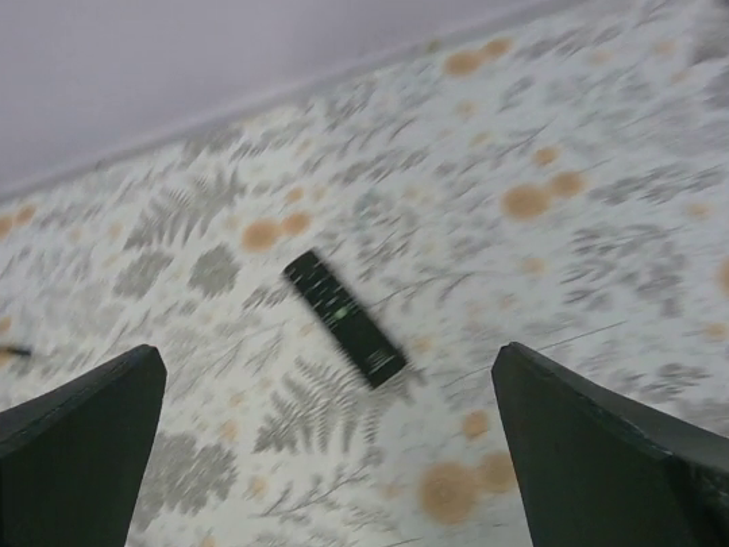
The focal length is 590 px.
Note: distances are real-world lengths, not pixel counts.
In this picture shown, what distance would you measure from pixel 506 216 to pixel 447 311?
10.7cm

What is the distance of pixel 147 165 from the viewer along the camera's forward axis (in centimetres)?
71.1

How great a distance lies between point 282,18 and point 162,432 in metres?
0.45

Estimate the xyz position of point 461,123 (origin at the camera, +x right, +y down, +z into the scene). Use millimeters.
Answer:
(98, -154, 609)

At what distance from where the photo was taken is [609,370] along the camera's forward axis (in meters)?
0.45

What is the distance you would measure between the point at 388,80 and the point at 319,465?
430mm

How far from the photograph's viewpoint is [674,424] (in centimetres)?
9.4

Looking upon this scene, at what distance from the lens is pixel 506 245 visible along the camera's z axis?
52.3 cm

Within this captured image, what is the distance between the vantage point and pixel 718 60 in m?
0.56

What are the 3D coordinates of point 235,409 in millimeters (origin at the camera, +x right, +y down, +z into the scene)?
(-115, 121, 510)

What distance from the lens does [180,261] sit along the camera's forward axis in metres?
0.62

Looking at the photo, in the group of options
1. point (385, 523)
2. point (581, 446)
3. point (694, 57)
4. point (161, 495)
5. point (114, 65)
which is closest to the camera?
point (581, 446)

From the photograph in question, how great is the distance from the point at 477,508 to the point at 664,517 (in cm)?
37.5

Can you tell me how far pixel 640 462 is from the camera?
82mm

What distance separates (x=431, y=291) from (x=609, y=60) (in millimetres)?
305

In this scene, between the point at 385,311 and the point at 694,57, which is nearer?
the point at 385,311

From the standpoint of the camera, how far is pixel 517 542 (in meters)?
0.41

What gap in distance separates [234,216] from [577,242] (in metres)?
0.34

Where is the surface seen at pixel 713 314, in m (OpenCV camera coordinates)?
(0.260, 0.030, 0.449)

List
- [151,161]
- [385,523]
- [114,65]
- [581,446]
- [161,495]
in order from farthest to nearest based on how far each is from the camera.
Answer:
[151,161], [114,65], [161,495], [385,523], [581,446]

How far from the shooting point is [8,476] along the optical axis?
0.252ft

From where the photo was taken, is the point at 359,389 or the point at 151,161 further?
the point at 151,161

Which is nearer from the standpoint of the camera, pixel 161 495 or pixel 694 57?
pixel 161 495
